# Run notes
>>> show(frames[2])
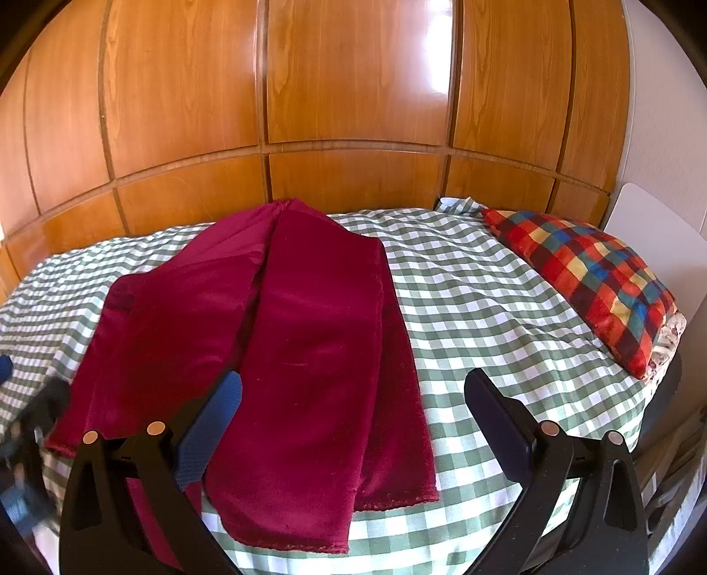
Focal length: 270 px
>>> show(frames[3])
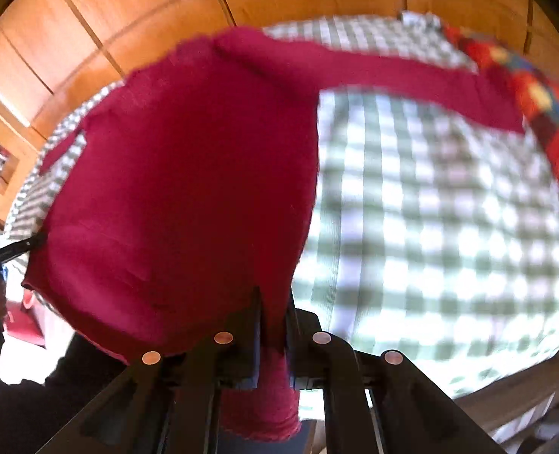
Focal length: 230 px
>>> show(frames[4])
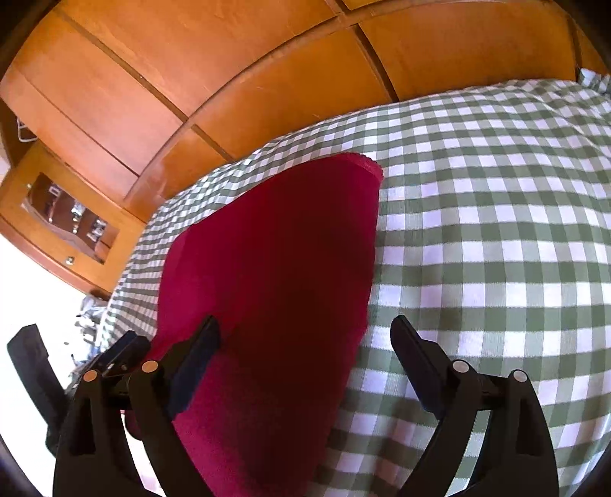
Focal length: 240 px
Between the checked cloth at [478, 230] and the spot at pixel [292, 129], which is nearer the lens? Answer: The checked cloth at [478, 230]
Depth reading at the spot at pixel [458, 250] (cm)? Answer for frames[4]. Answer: 13.9 cm
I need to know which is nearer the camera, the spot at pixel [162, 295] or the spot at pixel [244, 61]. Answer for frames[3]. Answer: The spot at pixel [162, 295]
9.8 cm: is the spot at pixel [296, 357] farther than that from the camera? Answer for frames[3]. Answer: No
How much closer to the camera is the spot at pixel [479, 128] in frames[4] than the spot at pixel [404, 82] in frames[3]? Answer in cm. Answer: 3.2 cm
